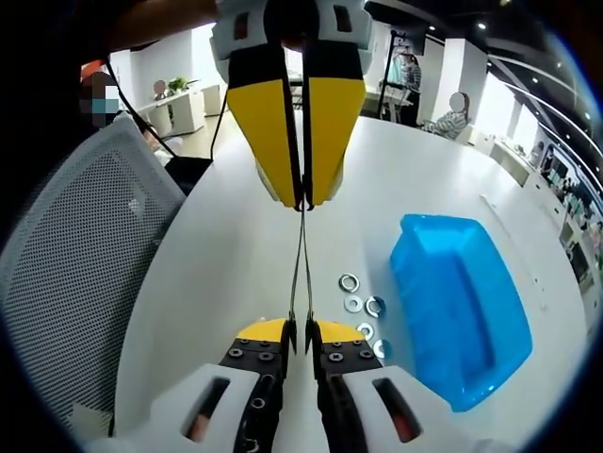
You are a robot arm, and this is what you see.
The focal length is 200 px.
**What's the distance from my viewpoint to point (413, 290)?**
About 14.1 centimeters from the camera.

**What's the distance from my viewpoint to point (218, 169)?**
About 30.2 centimeters from the camera.

**What's the distance from my viewpoint to point (403, 304)?**
About 15.4 centimeters from the camera.

**What's the distance from my viewpoint to point (213, 209)?**
About 23.2 centimeters from the camera.

**What's the distance from my viewpoint to point (259, 198)?**
About 24.9 centimeters from the camera.

